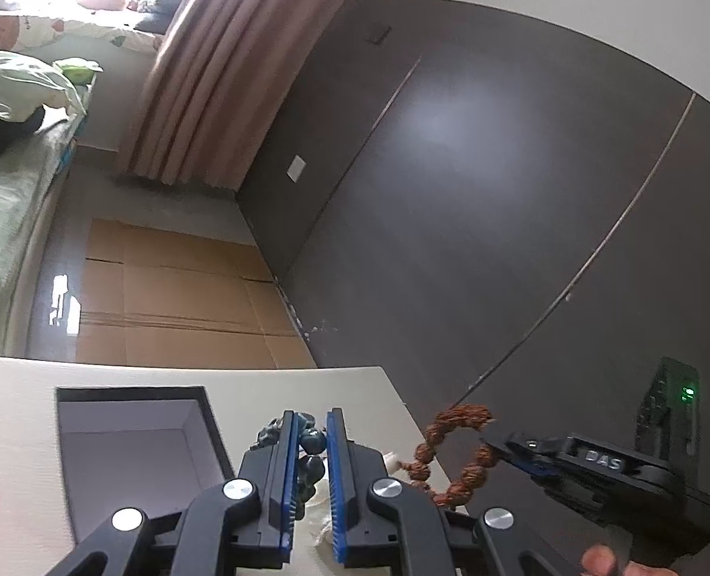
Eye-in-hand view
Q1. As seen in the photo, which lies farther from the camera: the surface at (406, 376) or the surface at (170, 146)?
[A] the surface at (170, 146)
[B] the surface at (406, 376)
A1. A

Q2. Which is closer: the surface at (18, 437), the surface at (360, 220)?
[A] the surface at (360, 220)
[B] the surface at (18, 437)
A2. B

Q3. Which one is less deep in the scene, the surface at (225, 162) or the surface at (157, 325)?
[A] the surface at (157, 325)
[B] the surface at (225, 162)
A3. A

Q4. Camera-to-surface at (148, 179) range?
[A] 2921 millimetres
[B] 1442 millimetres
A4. B

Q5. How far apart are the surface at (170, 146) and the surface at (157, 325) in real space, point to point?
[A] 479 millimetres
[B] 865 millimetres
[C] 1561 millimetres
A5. B

